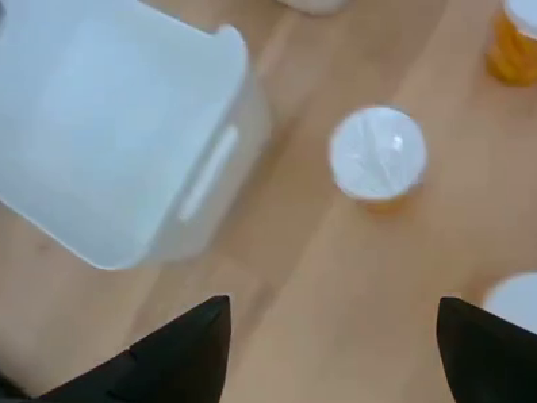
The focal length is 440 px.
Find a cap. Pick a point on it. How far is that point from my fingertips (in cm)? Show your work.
Where the fingertips would meet: pixel (332, 325), depth ≈ 11.0 cm
Cap: pixel (378, 153), depth ≈ 20.4 cm
Ahead = object depth − fingertip depth = 20.4 − 11.0 = 9.4 cm
Right of the fingertips ≈ 3.0 cm
Down from the fingertips ≈ -6.3 cm
Distance = √(ahead² + right² + down²) = √(9.4² + 3.0² + (-6.3)²) = 11.7 cm
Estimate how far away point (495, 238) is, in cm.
25.1
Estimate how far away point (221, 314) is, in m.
0.102
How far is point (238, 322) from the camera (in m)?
0.280
